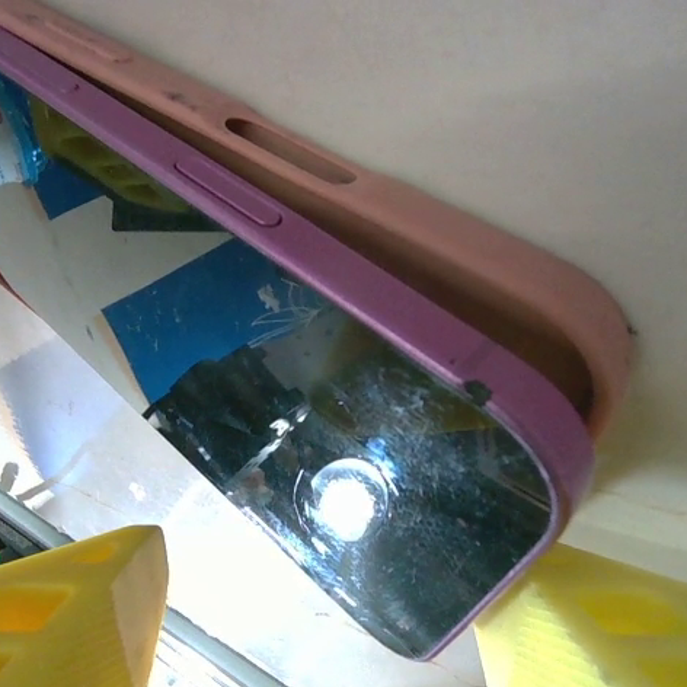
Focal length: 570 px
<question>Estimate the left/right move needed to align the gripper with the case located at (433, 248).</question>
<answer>right by 0.013m</answer>
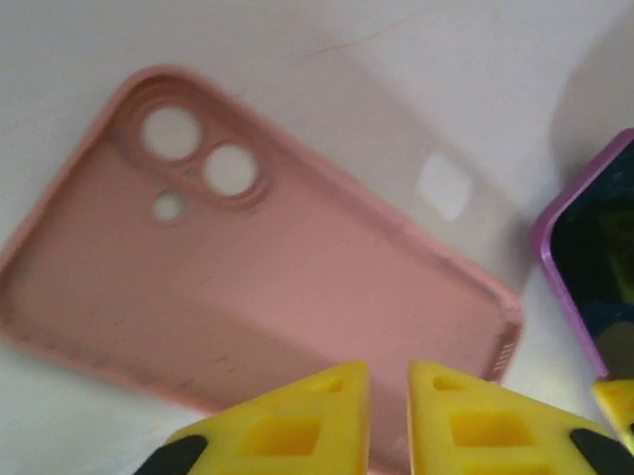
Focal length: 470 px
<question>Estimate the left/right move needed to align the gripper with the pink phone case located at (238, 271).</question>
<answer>left by 0.041m</answer>
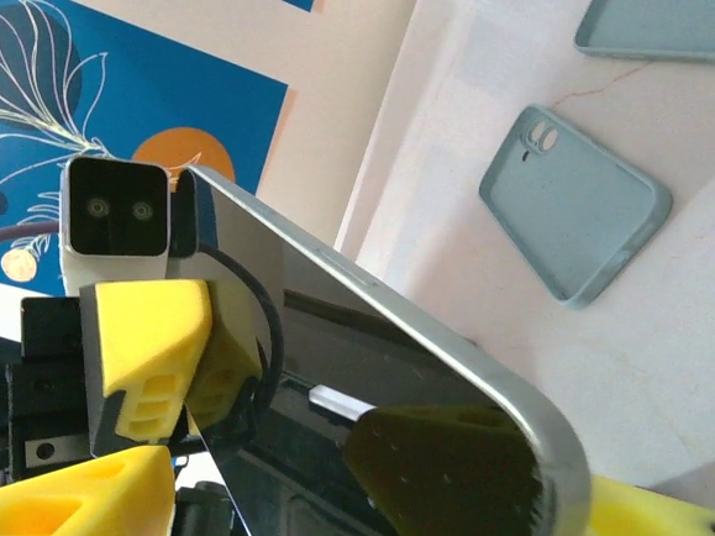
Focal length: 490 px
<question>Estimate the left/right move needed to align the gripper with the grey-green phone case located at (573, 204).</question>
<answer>right by 0.145m</answer>
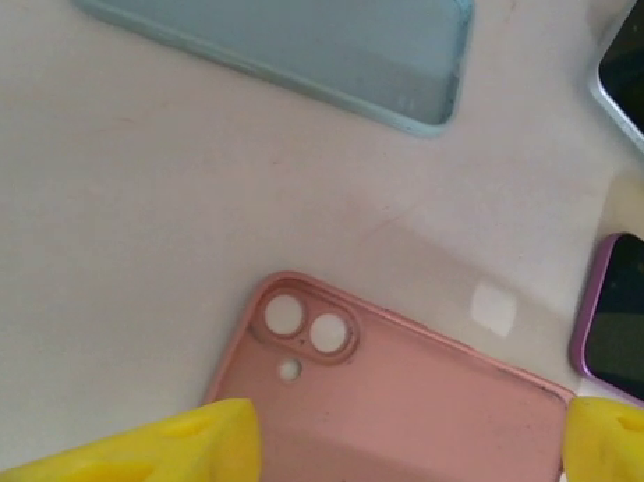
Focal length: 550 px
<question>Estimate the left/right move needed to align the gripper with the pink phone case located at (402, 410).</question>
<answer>left by 0.002m</answer>
